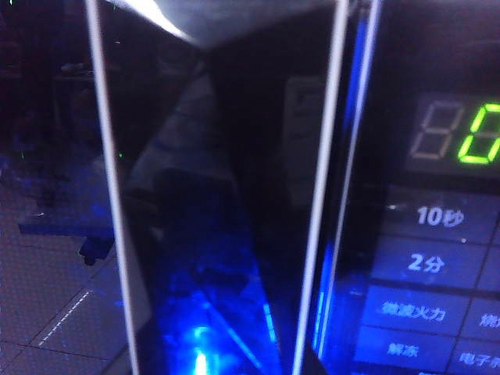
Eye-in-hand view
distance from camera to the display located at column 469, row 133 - 3.3 inches
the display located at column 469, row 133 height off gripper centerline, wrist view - 1.9 inches up
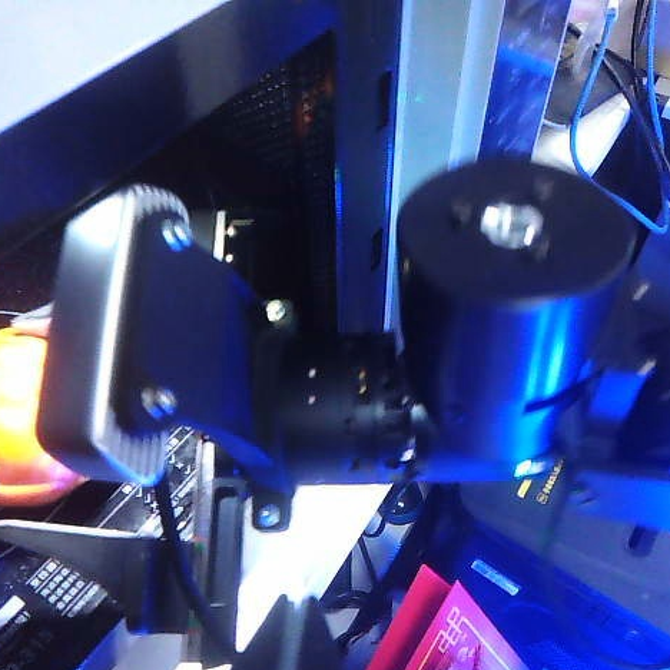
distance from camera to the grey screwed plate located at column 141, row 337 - 6.0 inches
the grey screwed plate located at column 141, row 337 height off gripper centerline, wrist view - 0.3 inches up
